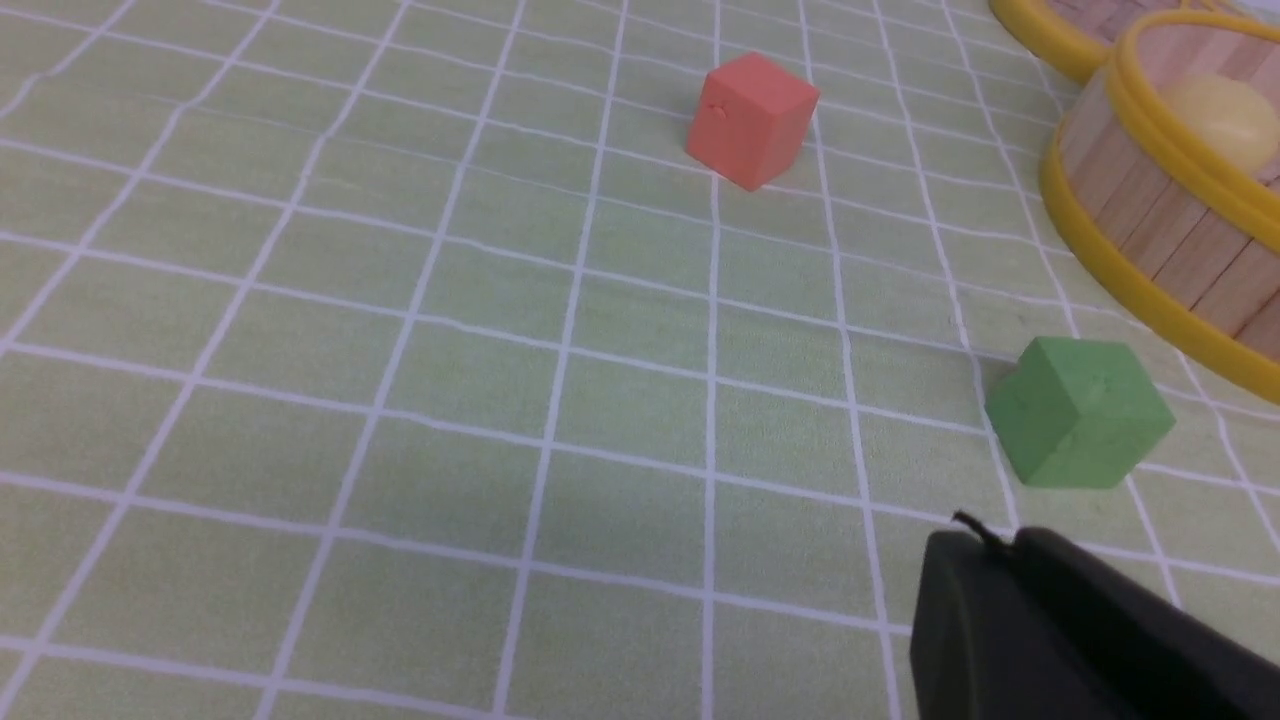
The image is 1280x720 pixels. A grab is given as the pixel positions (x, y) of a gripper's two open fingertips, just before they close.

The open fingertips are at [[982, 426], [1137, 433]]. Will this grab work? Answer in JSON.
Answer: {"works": true}

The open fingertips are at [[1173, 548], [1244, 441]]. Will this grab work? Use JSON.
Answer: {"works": false, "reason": "misses"}

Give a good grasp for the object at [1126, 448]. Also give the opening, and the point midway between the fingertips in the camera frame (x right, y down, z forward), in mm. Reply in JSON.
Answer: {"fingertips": [[1010, 356], [1133, 512]], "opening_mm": 63, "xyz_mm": [133, 18, 286]}

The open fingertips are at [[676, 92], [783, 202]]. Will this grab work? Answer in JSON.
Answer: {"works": true}

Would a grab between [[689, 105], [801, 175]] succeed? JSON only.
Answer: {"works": true}

